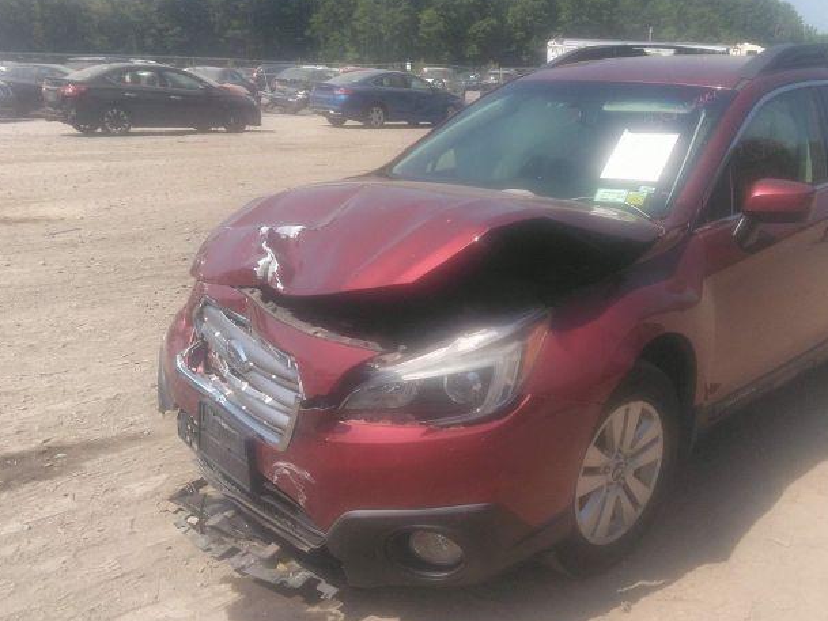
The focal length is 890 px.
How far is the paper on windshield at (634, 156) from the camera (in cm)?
370.9
